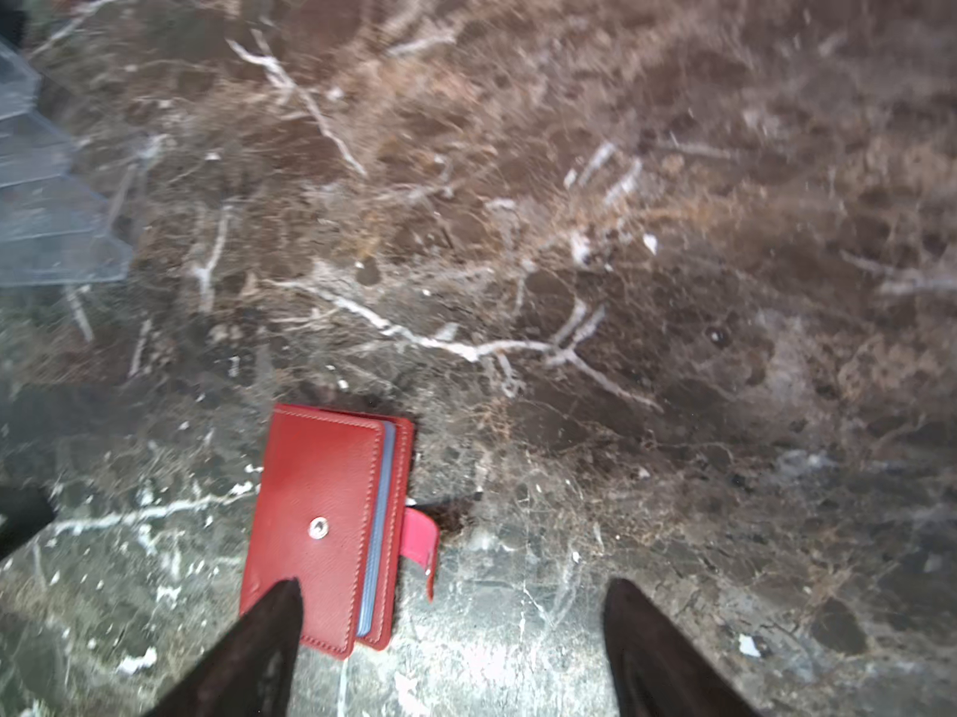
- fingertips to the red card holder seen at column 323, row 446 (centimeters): 12.7
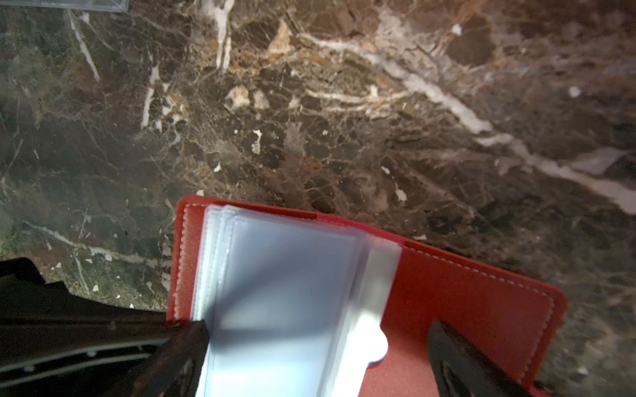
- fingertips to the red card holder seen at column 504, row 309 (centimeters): 7.4
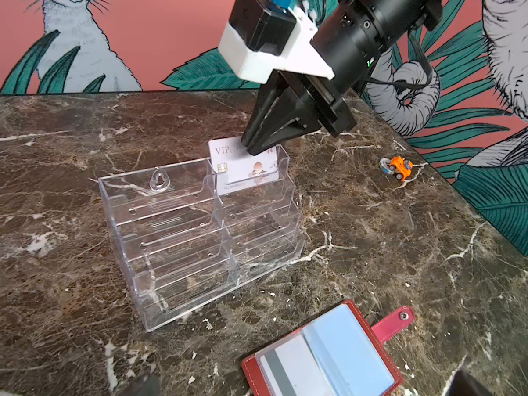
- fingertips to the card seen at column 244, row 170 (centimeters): 27.7
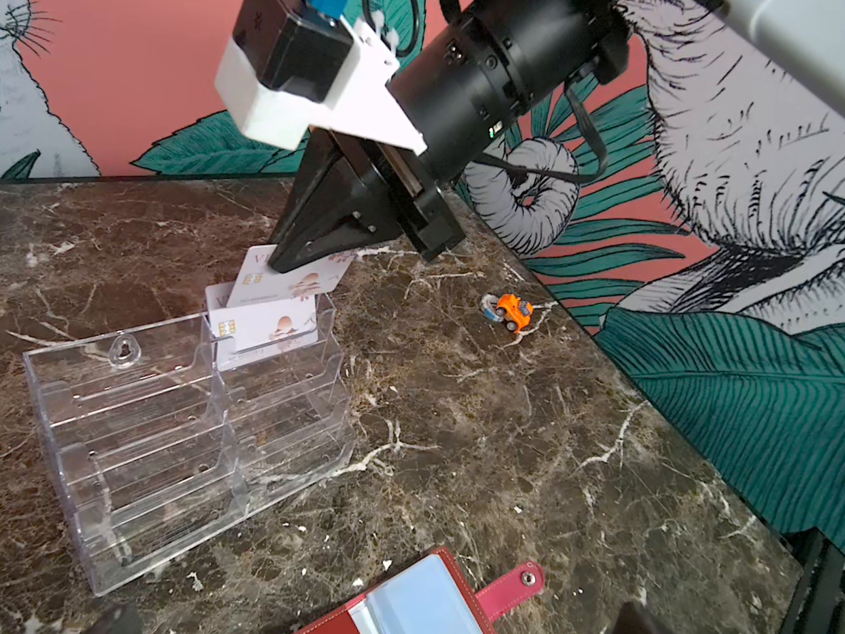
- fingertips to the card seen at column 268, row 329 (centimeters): 27.5
